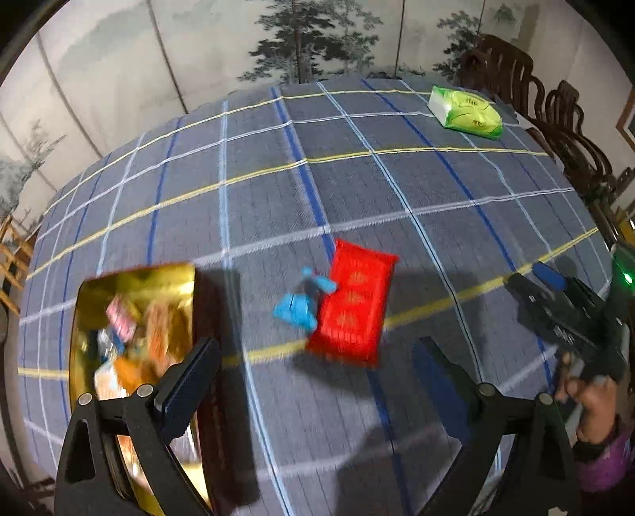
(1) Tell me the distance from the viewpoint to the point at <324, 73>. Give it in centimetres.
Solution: ~77.8 centimetres
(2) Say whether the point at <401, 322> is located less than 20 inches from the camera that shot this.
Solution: yes
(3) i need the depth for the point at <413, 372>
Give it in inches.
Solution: ~7.4 inches
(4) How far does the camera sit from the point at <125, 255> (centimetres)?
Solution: ~25.0 centimetres
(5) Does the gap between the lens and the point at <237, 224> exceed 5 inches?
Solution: yes
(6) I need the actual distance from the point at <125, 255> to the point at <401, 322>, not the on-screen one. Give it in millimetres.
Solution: ~336 millimetres
